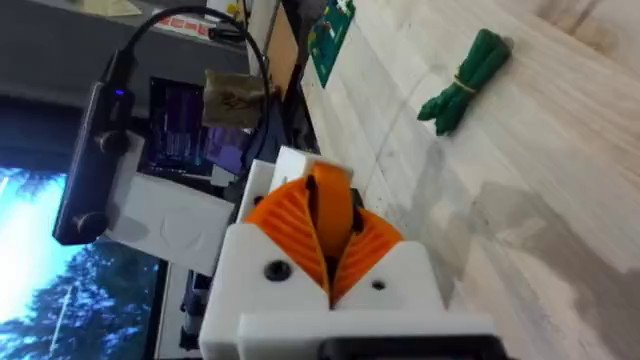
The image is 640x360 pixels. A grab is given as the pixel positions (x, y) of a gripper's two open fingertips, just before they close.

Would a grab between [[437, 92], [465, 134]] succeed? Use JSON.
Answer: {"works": true}

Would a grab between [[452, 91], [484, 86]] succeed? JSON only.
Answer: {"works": false, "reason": "finger_hits_object"}

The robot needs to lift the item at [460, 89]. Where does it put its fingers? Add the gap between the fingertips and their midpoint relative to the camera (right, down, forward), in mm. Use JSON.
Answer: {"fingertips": [[451, 79], [471, 120]], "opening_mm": 55, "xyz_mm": [125, -69, 334]}

